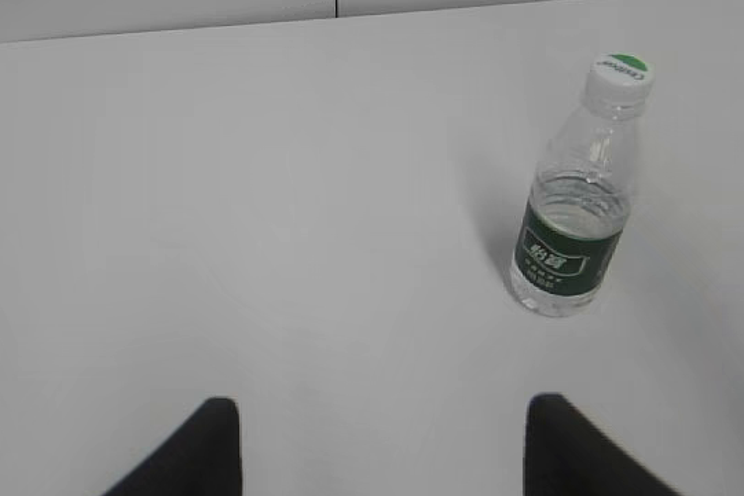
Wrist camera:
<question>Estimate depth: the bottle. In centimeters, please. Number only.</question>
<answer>38.3</answer>
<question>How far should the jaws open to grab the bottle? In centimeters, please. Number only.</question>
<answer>5.4</answer>
